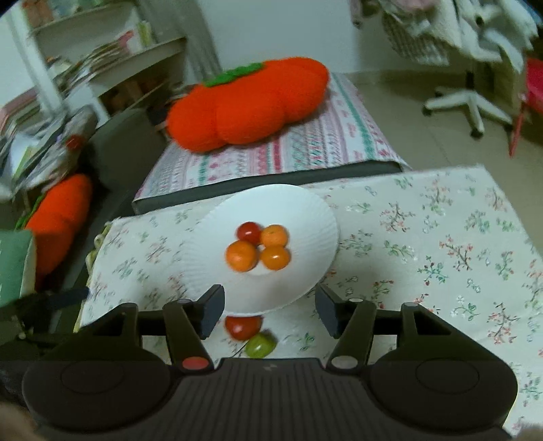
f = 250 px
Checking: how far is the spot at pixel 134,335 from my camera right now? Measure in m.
0.064 m

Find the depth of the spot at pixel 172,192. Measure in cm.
47.8 cm

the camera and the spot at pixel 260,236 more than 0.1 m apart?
yes

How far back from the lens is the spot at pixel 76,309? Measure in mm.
392 mm

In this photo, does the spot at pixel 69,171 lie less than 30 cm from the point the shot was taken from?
no

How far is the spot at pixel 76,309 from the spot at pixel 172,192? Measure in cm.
32.8 cm

